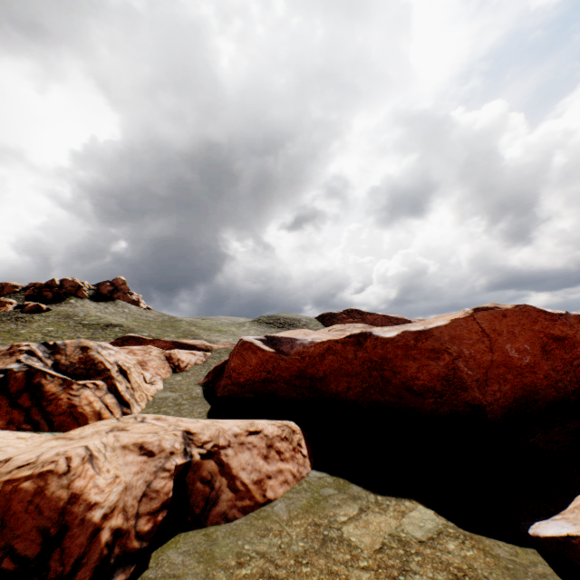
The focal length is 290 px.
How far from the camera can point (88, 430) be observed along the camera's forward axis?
47.5 ft

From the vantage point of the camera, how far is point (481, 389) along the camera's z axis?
21.5 meters

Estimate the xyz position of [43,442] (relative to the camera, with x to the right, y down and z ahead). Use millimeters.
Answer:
(-11586, 7191, 13656)

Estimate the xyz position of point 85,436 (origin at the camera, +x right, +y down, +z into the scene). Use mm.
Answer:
(-9827, 7038, 13945)

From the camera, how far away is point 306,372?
24750 mm

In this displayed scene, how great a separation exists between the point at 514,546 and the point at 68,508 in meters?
16.6

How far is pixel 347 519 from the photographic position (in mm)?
12805

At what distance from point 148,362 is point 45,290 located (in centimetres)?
4867

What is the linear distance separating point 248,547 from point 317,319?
6465cm

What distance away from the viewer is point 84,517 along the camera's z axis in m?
9.37

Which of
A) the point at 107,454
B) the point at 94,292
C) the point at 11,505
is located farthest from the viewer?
the point at 94,292

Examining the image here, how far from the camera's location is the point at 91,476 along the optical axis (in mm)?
10359

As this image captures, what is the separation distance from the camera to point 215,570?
33.3 feet

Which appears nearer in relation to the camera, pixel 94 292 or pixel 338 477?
pixel 338 477

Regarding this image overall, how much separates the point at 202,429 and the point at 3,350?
16710mm

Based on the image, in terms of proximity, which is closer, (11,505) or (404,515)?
(11,505)

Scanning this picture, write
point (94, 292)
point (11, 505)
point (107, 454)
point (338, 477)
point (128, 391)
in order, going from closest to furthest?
point (11, 505)
point (107, 454)
point (338, 477)
point (128, 391)
point (94, 292)

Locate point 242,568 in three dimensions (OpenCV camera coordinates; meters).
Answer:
(-1.69, 9.92, 10.32)

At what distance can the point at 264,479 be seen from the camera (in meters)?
14.5

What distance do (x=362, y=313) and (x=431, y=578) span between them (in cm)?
6180

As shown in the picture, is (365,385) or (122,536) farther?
(365,385)

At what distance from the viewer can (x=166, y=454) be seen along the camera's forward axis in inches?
495

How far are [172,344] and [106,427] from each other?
26499 mm
